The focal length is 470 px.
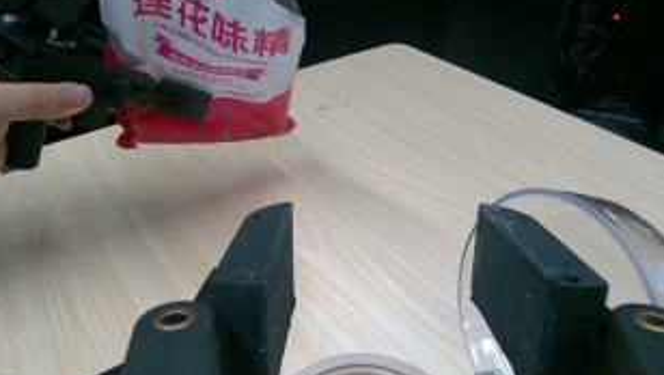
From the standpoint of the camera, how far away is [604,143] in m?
0.489

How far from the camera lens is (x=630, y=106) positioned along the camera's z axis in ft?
5.623

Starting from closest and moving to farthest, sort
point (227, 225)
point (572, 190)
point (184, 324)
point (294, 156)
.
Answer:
1. point (184, 324)
2. point (227, 225)
3. point (572, 190)
4. point (294, 156)

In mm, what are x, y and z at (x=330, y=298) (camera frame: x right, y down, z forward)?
(-1, 79, 328)

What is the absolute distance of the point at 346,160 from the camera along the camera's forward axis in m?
0.467

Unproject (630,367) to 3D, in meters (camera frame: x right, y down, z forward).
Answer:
(0.039, 0.023, 0.058)

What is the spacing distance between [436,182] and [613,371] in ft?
1.242

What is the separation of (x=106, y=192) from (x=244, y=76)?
0.600ft

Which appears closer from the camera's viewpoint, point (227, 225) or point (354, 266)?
point (354, 266)

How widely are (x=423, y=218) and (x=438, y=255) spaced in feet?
0.147

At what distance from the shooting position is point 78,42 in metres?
0.306

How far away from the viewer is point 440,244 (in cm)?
36.9

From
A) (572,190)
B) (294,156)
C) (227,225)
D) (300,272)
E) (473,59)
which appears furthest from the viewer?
(473,59)

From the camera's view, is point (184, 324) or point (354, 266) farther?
point (354, 266)

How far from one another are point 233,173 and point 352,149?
122mm

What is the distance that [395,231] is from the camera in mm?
383

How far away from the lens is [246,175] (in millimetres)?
450

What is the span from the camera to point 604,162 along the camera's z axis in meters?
0.459

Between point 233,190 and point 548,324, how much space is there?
38.1 centimetres

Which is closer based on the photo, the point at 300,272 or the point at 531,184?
the point at 300,272

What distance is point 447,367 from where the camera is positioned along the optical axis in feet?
0.927

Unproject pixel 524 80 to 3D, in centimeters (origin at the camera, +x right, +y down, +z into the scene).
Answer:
(65.3, -36.0, 158.2)

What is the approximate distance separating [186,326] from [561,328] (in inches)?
2.22
